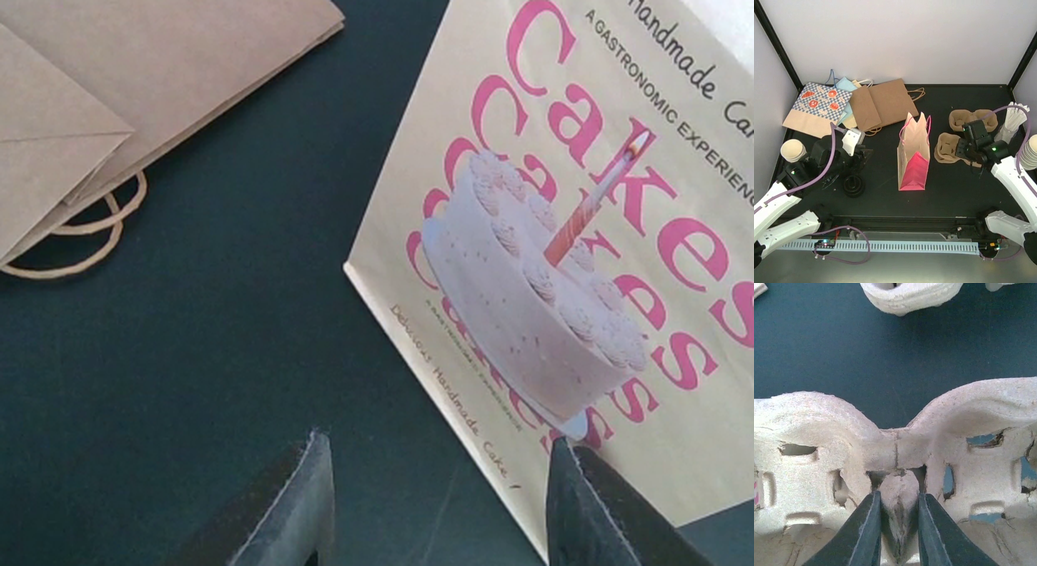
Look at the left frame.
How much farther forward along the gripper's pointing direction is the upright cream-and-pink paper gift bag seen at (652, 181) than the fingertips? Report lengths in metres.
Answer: Something like 0.111m.
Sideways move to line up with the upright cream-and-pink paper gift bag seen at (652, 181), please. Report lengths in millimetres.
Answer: Something like 61mm to the right.
